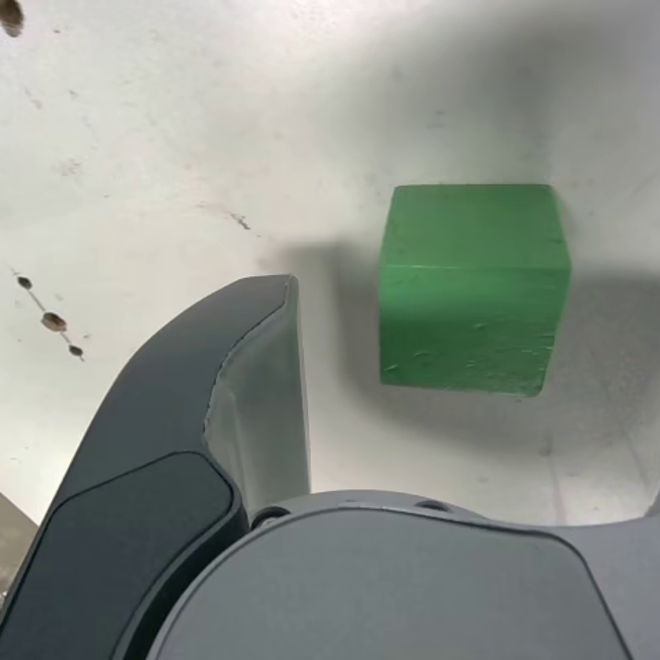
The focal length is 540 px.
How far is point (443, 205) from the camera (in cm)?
13.7
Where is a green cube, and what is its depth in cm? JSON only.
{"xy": [473, 286], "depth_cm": 11.9}
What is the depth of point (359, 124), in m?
0.140
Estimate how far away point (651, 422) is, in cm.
18.0
